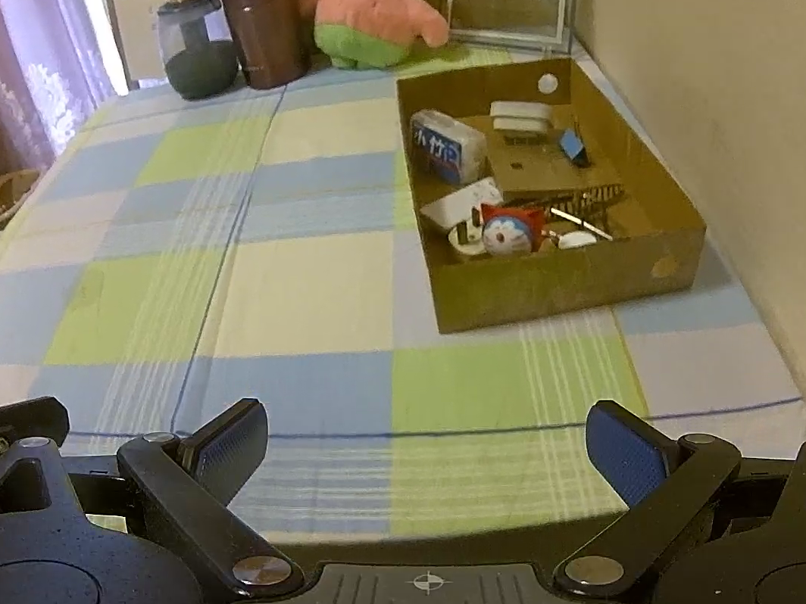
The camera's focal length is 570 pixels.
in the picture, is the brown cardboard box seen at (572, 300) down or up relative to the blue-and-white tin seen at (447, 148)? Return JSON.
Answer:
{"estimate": "down"}
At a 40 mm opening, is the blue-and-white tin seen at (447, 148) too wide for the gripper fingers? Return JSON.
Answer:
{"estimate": true}
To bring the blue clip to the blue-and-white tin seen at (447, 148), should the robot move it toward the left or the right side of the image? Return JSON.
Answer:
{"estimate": "left"}
